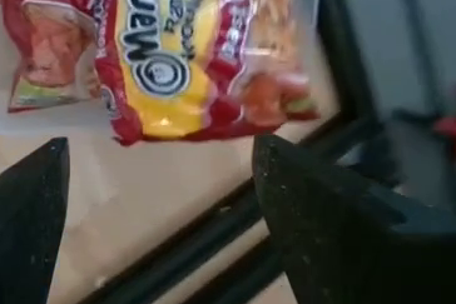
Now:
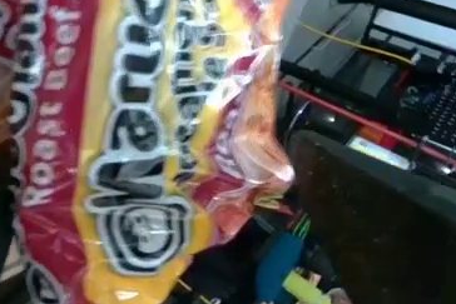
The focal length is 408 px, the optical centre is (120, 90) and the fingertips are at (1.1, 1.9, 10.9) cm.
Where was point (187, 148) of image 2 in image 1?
[188, 41]
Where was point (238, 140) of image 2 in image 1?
[251, 53]
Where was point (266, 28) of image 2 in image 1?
out of view
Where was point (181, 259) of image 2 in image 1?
[189, 97]
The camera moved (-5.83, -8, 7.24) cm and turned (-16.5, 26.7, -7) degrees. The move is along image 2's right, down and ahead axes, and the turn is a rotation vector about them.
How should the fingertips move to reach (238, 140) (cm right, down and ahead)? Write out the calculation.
In image 1: (251, 53)
Lens distortion: small
Without the rotation = (251, 53) rotated by (16.5, -26.7, 7) degrees = (69, -65)
Shift in y = -65 - 140 = -205 px
Pixels from centre = -65 - 90 = -155 px
Depth = (focal length × move down - pixels from centre × move ahead) / shift = (408 × (-8) - (-155) × 7.24) / (-205) = (-3264 - (-1122.2)) / (-205) = -2141.8 / (-205) = 10.4 cm
Right of the camera = (x - centre x) × depth / focal length = (238 - 120) × 10.4 / 408 = 3.0 cm
Down from the camera = (y - centre y) × depth / focal length = (140 - 90) × 10.4 / 408 = 1.3 cm
Offset = (right, down, depth) - fingertips = (3.0, 1.3, 10.4) - (1.1, 1.9, 10.9) = (1.9, -0.6, -0.5) cm
Between the fingers? yes
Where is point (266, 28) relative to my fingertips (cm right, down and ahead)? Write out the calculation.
In image 1: out of view, so can't triangulate
Estimated depth ≈ 11.5 cm
Right of the camera = (x - centre x) × depth / focal length = (266 - 120) × 11.5 / 408 = 4.1 cm
Down from the camera = (y - centre y) × depth / focal length = (28 - 90) × 11.5 / 408 = -1.7 cm
Offset = (right, down, depth) - fingertips = (4.1, -1.7, 11.5) - (1.1, 1.9, 10.9) = (3.0, -3.6, 0.6) cm
Between the fingers? no
